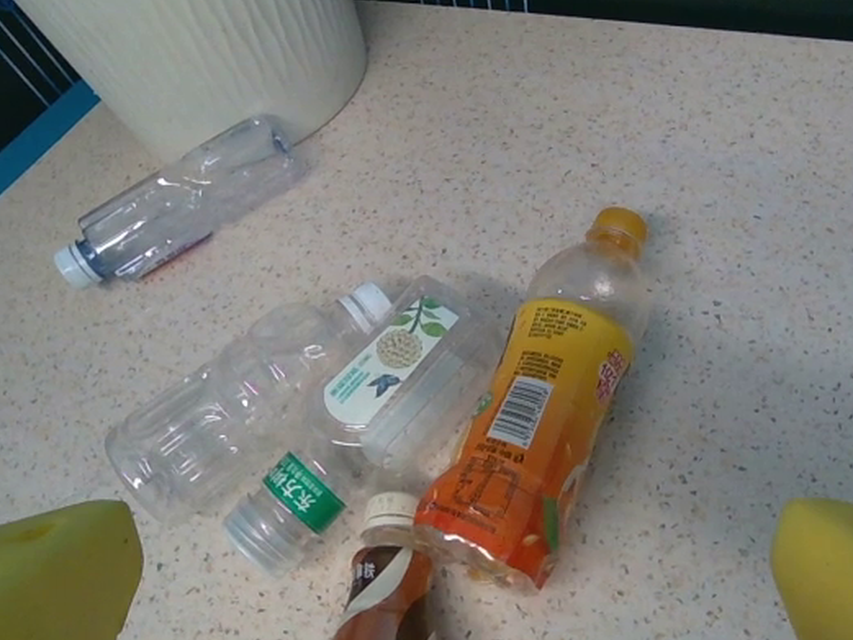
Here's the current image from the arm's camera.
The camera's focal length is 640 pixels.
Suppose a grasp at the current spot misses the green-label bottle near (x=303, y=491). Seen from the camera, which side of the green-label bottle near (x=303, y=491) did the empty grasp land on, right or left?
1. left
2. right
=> 2. right
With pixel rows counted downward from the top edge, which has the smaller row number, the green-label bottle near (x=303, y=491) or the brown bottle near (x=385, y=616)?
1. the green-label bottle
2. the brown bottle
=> 1. the green-label bottle
